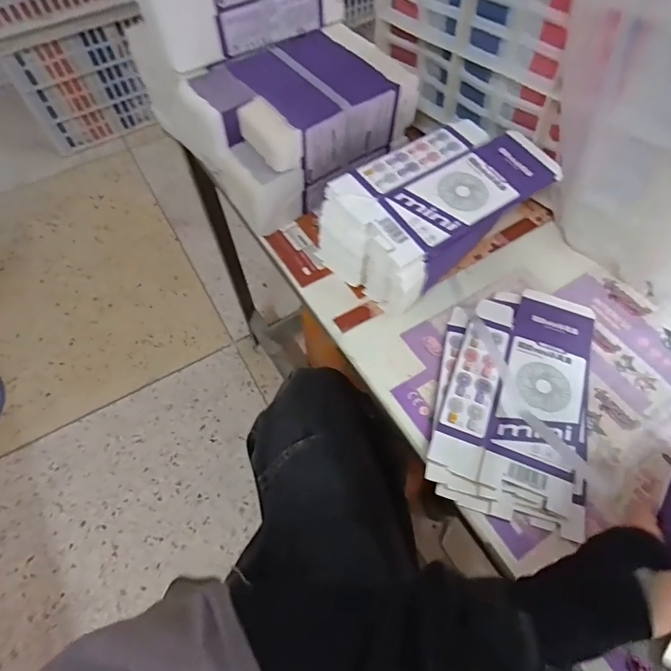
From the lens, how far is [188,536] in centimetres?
102.4

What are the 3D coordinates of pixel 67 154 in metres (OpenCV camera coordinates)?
(-1.009, -0.683, 1.703)

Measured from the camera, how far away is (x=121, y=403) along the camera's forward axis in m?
1.198

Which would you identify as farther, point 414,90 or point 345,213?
point 414,90

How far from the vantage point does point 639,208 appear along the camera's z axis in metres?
0.435

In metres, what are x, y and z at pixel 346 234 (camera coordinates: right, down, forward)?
(0.011, -0.100, 0.449)

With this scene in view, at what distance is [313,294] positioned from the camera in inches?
19.66

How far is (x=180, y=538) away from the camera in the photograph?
3.358ft

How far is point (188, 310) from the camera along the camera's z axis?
1.344 m

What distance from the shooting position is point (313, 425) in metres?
0.487

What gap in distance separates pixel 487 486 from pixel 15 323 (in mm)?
1435

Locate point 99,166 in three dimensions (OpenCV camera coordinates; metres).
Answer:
(-0.875, -0.626, 1.678)

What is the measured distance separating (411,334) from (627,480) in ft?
0.750

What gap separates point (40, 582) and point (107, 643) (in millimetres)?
1008

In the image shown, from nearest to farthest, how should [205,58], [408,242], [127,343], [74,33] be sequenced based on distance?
[408,242]
[205,58]
[127,343]
[74,33]

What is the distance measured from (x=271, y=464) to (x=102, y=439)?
33.33 inches

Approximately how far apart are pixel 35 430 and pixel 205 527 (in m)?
0.528

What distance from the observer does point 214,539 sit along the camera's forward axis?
101.4cm

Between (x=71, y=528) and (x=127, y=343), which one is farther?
(x=127, y=343)

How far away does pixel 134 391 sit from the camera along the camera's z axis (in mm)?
1209

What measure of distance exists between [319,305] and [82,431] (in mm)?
972

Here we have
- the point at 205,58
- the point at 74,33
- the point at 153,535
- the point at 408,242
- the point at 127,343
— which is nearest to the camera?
the point at 408,242

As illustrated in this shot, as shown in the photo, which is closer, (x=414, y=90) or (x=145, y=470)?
(x=414, y=90)
